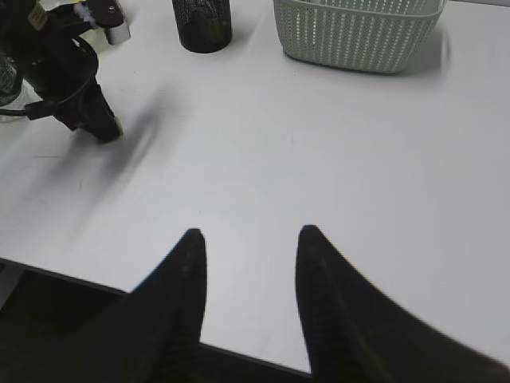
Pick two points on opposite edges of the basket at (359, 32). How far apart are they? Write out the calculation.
True size ≈ 17.4 cm
Opposite edges: (279, 37), (426, 37)
Size in pixels = 426 − 279 = 147 px
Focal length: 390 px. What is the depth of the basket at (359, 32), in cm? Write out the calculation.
Depth = focal length × true size / size in pixels = 390 × 17.4 / 147 = 46.2 cm
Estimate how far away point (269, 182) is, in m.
0.400
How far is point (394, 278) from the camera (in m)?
0.334
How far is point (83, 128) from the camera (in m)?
0.410
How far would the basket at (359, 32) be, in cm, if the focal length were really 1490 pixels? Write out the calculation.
Depth = focal length × true size / size in pixels = 1490 × 17.4 / 147 = 176.4 cm
